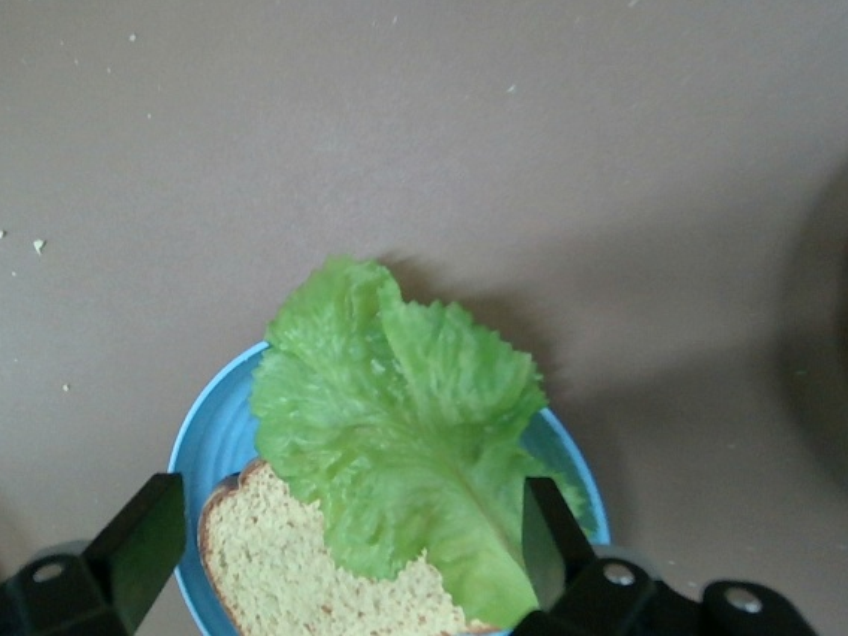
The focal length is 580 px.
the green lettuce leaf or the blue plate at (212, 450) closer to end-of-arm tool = the green lettuce leaf
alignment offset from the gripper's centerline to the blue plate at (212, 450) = left 0.073 m / down 0.030 m
